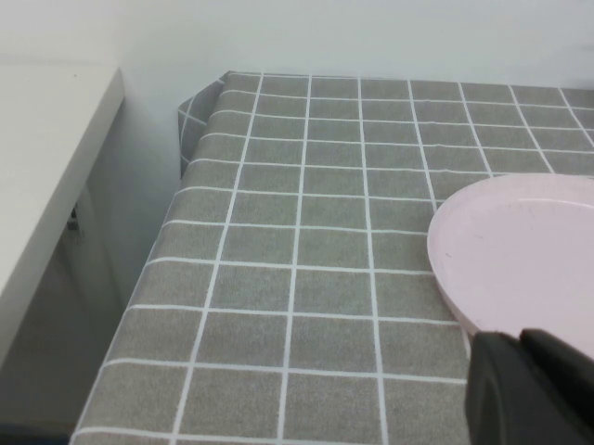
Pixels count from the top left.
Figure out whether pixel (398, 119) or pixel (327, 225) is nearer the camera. Pixel (327, 225)
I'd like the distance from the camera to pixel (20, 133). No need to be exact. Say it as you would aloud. Forty-seven centimetres
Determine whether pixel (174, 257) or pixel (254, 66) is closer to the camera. Pixel (174, 257)
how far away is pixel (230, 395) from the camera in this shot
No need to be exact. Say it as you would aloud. Twenty-eight centimetres
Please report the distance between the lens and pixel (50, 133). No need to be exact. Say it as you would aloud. Forty-eight centimetres
